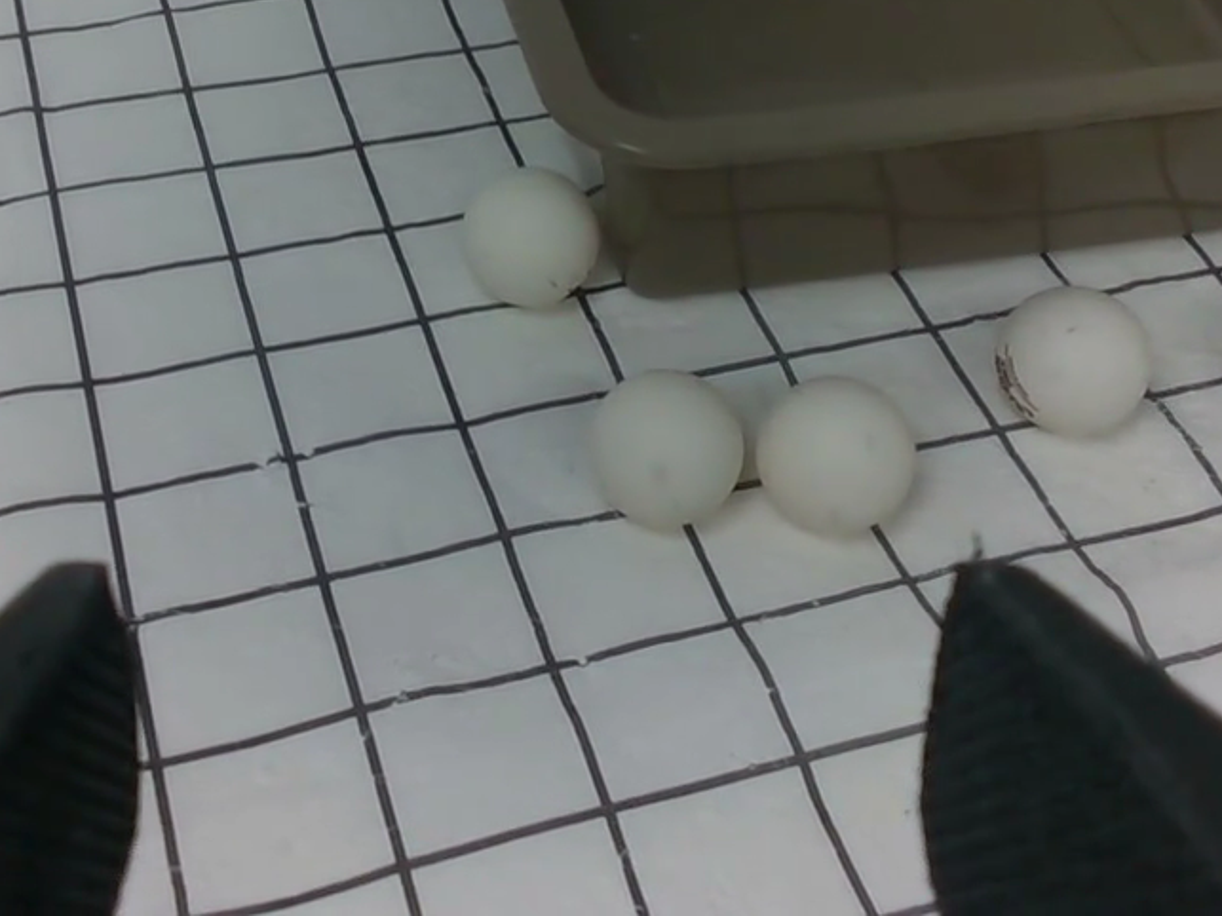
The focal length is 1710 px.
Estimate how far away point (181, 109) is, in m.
0.56
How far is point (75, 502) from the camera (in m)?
0.45
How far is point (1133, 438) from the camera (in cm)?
48.1
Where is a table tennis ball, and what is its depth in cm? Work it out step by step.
Position in the image: (835, 447)
Edge pixels: (780, 401), (893, 514)
Apparent size = sqrt((893 - 780)^2 + (514 - 401)^2) = 160 px
Physical size ≈ 4.0 cm
Distance = focal length * physical size / apparent size = 1710 * 4.0 / 160 = 42.8 cm
